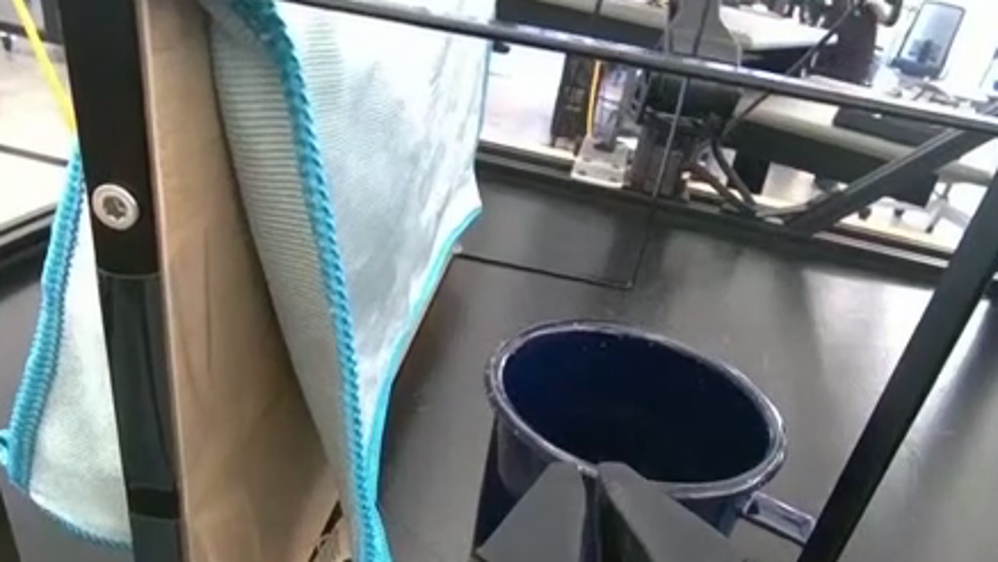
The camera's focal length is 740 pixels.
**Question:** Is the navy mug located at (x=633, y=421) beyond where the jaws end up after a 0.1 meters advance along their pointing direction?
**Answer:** Yep

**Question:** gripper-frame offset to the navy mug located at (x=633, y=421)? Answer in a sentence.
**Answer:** The hand-frame displacement from the fingertips to the navy mug located at (x=633, y=421) is 3.3 centimeters right, 6.4 centimeters down and 17.6 centimeters forward.

